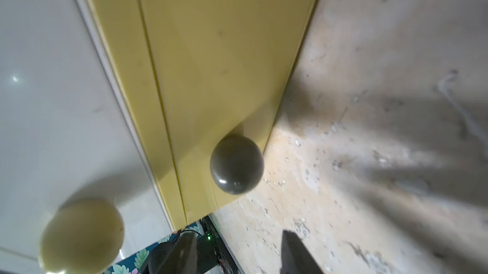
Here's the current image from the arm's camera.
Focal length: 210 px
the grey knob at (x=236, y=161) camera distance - 11 cm
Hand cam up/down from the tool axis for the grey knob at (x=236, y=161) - up
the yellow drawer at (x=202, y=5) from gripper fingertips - 9 cm
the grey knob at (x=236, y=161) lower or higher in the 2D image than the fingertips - higher
